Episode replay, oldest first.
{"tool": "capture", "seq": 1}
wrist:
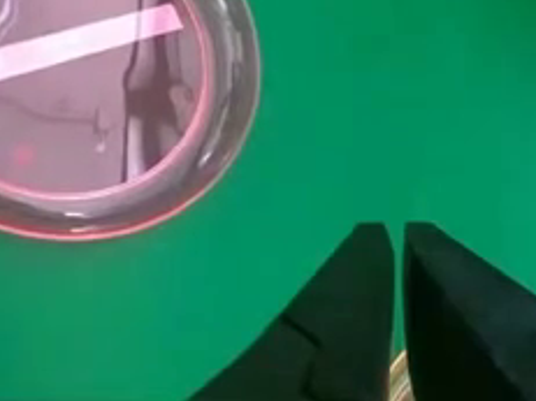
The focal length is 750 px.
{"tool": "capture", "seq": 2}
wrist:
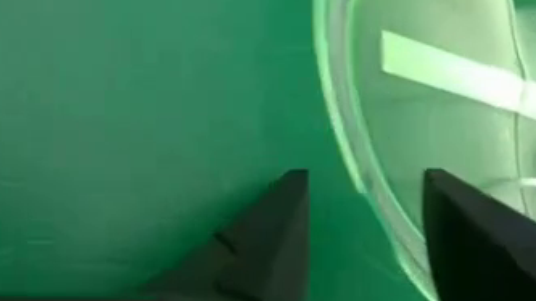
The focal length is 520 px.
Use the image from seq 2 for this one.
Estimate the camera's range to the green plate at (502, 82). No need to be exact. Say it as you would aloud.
fifteen centimetres
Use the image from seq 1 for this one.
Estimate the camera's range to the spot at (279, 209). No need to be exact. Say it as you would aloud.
thirty-three centimetres
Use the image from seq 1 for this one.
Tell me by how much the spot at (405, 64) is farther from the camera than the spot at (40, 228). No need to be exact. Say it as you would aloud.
nine centimetres
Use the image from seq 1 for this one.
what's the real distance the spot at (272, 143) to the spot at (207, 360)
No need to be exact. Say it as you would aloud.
ten centimetres
